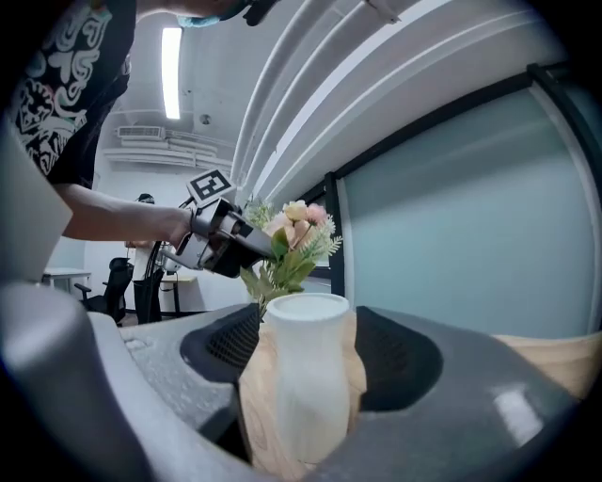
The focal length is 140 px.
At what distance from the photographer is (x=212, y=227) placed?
0.184m

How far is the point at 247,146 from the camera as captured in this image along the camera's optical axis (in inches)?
43.86

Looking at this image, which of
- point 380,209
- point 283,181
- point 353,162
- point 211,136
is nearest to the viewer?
point 380,209

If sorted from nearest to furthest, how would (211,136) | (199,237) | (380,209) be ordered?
1. (199,237)
2. (380,209)
3. (211,136)

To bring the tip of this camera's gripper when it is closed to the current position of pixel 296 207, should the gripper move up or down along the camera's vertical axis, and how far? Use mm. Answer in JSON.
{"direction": "up", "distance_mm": 99}

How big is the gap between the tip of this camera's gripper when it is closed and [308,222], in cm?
14.3

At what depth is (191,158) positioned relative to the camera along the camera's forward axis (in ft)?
6.544

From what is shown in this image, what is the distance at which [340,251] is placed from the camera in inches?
44.45

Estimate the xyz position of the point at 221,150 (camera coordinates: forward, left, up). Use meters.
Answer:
(2.310, 1.568, 1.720)

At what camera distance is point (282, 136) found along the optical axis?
3.294 feet

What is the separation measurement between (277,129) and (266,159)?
0.380m

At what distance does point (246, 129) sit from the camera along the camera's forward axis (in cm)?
92.3

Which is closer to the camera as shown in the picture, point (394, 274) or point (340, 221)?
point (394, 274)

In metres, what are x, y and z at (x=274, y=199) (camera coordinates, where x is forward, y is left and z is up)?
(1.765, 0.352, 0.498)

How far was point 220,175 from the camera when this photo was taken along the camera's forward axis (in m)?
0.203

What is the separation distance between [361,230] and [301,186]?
813 mm

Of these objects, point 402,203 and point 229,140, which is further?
point 229,140

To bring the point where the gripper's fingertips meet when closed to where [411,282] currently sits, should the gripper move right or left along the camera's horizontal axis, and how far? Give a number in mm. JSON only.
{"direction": "right", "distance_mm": 646}

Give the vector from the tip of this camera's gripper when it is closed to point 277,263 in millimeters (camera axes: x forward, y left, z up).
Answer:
(108, 31, 14)

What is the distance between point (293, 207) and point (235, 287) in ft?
9.013

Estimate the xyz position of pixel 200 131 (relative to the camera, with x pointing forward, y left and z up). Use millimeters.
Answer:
(1882, 1818, 1925)

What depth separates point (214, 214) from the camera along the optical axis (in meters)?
0.181

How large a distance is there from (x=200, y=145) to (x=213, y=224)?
3.032 metres

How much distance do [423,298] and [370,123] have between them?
1.071 m

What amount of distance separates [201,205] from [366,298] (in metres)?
1.109

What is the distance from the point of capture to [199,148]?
2.048 metres
